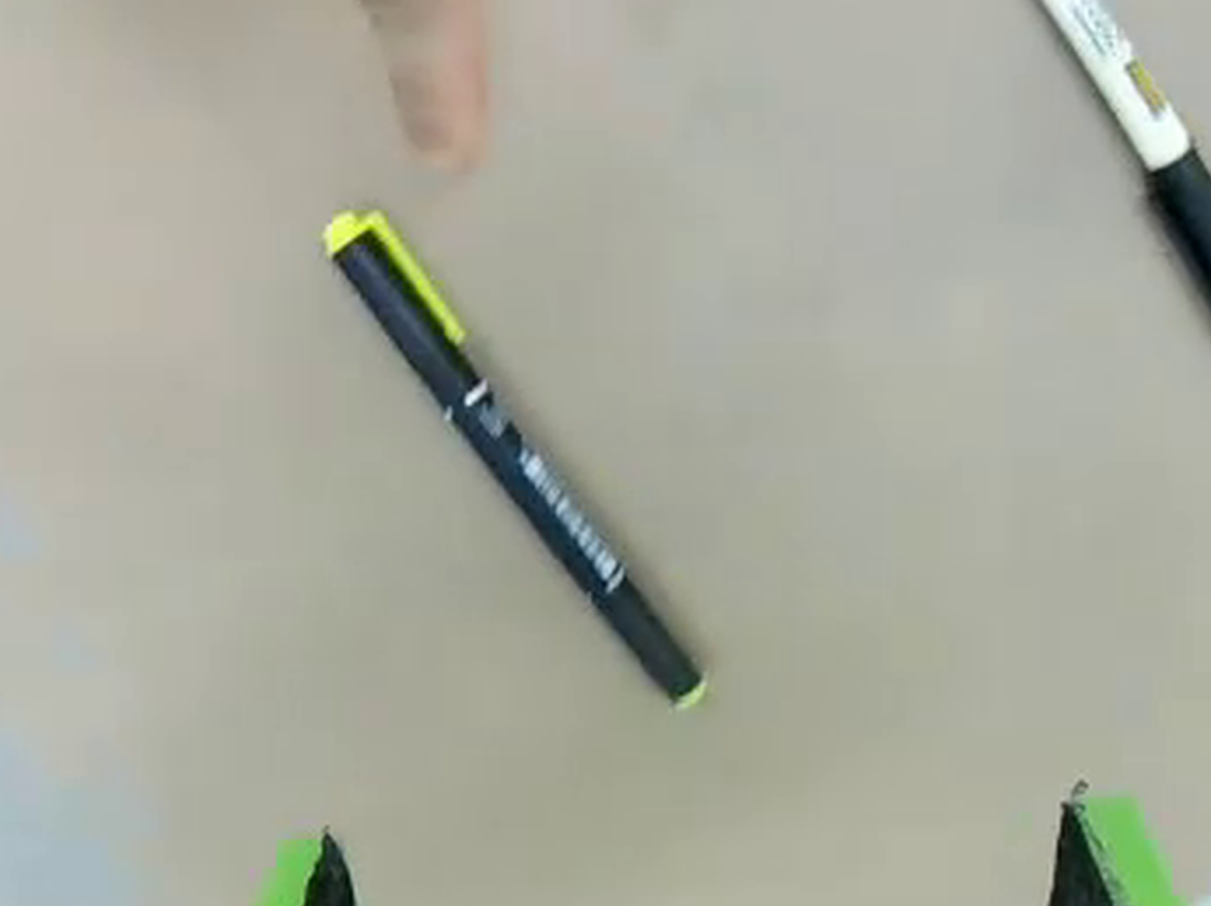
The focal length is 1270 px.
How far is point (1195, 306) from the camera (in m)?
0.275
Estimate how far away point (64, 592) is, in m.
0.286
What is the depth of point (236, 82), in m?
0.260
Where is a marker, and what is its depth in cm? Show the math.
Location: (369, 253)
Edges: (342, 214), (695, 706)
Size in pixels = √((695 - 342)² + (706 - 214)²) = 606 px
True size ≈ 13.5 cm
Depth = focal length × true size / size in pixels = 1270 × 13.5 / 606 = 28.3 cm
